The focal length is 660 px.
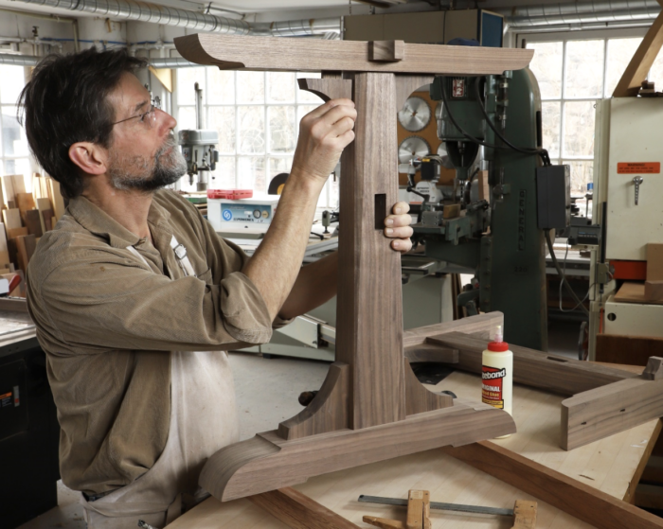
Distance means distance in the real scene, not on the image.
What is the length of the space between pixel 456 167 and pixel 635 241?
80 centimetres

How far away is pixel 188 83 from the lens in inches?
308

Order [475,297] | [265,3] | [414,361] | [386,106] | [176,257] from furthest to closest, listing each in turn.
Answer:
[265,3]
[475,297]
[414,361]
[176,257]
[386,106]

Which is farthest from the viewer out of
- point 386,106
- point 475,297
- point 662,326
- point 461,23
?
point 461,23

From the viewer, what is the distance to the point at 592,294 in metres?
2.82

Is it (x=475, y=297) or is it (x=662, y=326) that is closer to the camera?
(x=662, y=326)

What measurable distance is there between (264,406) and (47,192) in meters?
4.79

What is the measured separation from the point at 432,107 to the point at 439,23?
0.75m

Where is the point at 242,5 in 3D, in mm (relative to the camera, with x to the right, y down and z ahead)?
(-881, -2583, 6605)

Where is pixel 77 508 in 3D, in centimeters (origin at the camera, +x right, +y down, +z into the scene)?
(-101, 97, 264)

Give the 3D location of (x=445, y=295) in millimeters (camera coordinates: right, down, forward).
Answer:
(650, 178, 3779)

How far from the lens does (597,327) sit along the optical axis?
2855 mm

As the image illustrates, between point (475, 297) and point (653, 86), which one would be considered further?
point (475, 297)

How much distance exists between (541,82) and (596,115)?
3.49 meters

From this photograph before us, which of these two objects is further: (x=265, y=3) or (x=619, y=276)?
(x=265, y=3)

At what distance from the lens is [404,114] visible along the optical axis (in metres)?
5.80

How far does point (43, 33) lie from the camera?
716 centimetres

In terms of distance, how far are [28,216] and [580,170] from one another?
5.39 meters

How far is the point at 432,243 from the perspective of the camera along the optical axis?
3109mm

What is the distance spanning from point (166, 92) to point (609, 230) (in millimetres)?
6290

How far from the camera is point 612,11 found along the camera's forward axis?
16.9ft

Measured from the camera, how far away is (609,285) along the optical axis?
111 inches

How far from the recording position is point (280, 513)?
1.00 metres
